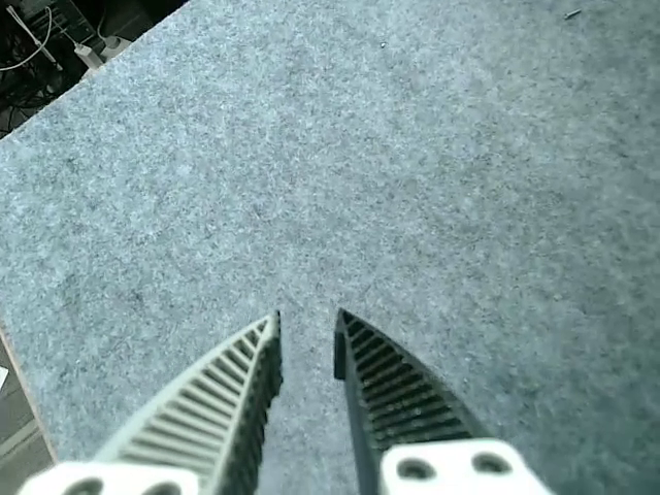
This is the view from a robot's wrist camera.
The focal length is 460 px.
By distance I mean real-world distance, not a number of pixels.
point (282, 43) to point (311, 154) straight line: 69 millimetres
point (455, 415) range from camera: 89 millimetres
point (282, 43) observed depth: 258 millimetres
